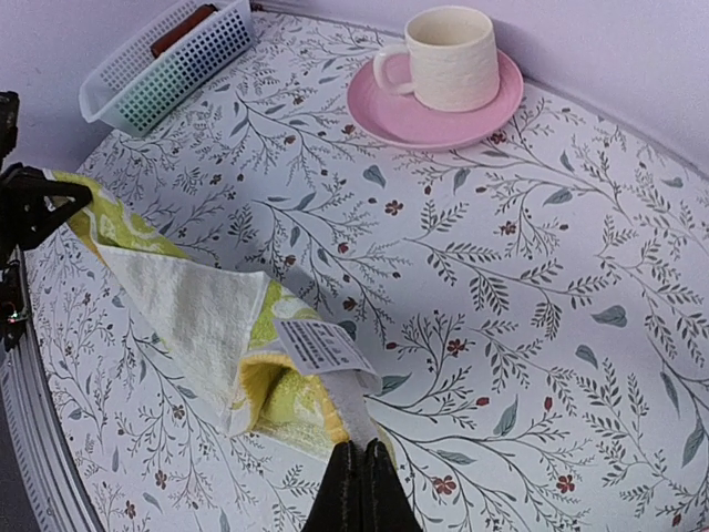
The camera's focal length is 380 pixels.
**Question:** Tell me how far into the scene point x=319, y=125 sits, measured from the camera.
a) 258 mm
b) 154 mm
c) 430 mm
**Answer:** c

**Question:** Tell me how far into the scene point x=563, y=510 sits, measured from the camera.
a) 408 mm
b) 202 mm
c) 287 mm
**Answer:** b

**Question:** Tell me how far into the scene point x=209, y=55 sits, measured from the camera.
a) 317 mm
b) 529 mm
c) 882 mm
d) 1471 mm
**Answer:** b

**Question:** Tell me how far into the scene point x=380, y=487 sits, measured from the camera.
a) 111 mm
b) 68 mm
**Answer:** b

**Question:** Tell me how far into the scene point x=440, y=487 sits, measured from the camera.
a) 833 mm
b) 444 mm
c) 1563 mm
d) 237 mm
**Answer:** d

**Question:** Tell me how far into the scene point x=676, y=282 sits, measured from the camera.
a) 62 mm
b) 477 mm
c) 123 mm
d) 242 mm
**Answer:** d

